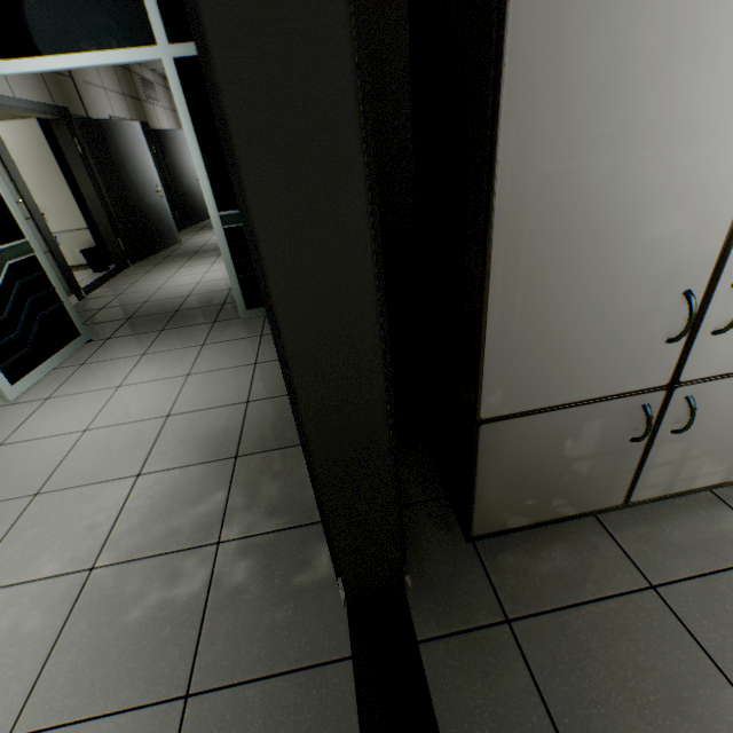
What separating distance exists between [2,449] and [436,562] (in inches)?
102

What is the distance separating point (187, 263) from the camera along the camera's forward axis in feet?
19.1

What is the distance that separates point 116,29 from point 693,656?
430 cm

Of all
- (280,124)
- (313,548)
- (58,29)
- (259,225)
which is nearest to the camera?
(280,124)

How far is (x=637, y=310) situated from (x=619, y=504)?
2.66 ft

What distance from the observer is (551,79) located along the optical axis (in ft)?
2.12

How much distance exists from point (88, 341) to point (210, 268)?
2.31m

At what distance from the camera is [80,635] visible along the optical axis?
1.26 m

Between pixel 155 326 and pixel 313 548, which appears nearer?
pixel 313 548

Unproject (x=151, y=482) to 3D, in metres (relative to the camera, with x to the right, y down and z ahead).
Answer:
(-1.08, 0.58, 1.84)

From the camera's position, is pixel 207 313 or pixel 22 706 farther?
pixel 207 313

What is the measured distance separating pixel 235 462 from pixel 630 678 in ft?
5.62

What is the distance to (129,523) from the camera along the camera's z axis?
1.64 meters

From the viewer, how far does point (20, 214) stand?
2924mm

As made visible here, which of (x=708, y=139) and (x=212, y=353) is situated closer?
(x=708, y=139)

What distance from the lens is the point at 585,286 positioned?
87cm

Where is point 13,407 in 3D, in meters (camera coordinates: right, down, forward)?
(-2.52, 0.29, 2.62)

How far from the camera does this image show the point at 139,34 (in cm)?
250

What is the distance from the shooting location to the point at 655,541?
133 centimetres

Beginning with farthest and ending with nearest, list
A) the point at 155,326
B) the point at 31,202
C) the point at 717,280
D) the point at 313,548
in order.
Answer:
the point at 31,202 > the point at 155,326 > the point at 313,548 > the point at 717,280

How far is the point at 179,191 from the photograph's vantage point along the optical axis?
340 inches

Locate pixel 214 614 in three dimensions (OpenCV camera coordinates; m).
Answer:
(-0.53, 0.86, 1.28)

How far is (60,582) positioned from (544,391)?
6.28ft
